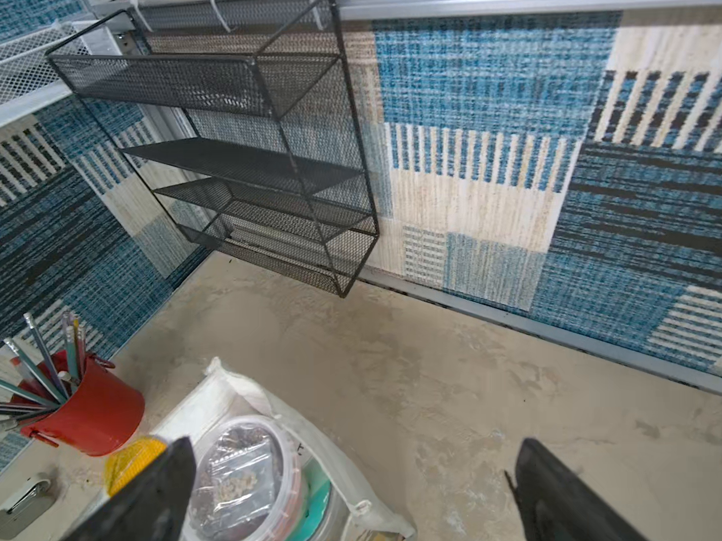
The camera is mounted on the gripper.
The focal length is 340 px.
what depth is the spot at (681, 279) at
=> 0.38 m
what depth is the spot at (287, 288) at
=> 0.62 m
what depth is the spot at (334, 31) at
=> 0.34 m
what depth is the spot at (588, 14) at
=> 0.27 m
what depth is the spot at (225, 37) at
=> 0.41 m
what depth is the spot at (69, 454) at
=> 0.48 m
